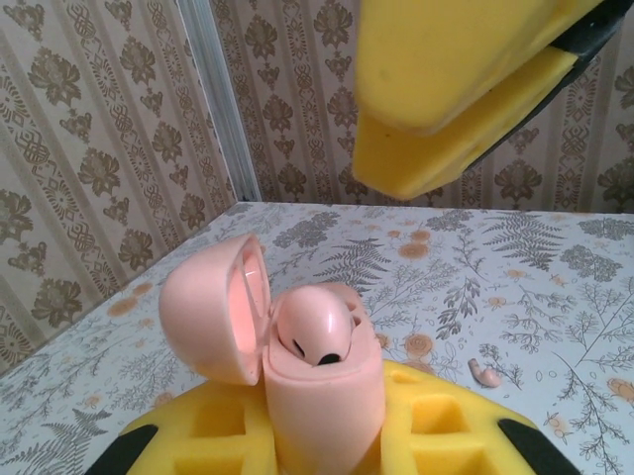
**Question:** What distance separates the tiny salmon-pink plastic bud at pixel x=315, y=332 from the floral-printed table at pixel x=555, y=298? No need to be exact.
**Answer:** The tiny salmon-pink plastic bud at pixel x=315, y=332 and the floral-printed table at pixel x=555, y=298 are 42 centimetres apart.

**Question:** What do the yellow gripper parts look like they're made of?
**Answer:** Plastic

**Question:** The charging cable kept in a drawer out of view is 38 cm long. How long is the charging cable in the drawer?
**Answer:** 38 cm

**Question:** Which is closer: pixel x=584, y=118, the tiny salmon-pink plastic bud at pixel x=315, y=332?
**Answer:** Of pixel x=584, y=118 and the tiny salmon-pink plastic bud at pixel x=315, y=332, the shallower in depth is the tiny salmon-pink plastic bud at pixel x=315, y=332.

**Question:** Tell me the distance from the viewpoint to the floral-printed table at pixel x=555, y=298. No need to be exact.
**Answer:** The distance between the camera and the floral-printed table at pixel x=555, y=298 comes out to 40 centimetres.

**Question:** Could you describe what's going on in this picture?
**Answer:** A yellow gripper is at an open pink earbud case, with one earbud sitting inside it. Another small pink earbud lies on a pale surface printed with ferns and flowers. Behind it are walls with ornate brown and beige patterned wallpaper.

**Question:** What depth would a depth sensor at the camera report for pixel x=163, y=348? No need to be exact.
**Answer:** The distance between the camera and pixel x=163, y=348 comes out to 44 centimetres.

